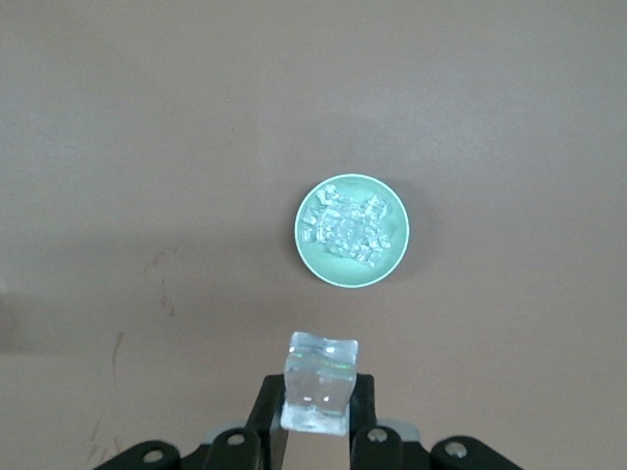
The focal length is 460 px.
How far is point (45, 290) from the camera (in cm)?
60.2
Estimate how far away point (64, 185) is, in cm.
58.5
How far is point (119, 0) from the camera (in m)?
0.557
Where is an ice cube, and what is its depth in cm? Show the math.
Location: (323, 367)
Edge pixels: (312, 431), (325, 338)
Size in the image = sqrt((325 - 312)^2 + (431 - 338)^2) = 94 px
Real size ≈ 3.2 cm
Distance from the camera = focal length * real size / size in the image = 460 * 3.2 / 94 = 15.7 cm
